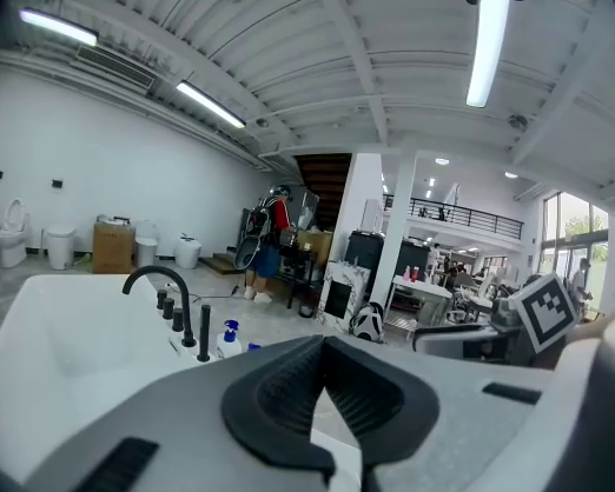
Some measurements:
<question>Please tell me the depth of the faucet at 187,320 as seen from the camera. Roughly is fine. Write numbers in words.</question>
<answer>fifty-four centimetres</answer>
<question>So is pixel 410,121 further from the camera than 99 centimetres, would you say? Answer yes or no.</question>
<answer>yes</answer>
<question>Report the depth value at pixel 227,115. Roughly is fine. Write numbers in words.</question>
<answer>two hundred twenty-three centimetres</answer>
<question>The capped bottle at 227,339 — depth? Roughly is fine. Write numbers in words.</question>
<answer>forty-three centimetres</answer>
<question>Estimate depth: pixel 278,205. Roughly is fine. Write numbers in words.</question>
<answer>two hundred twenty-six centimetres</answer>
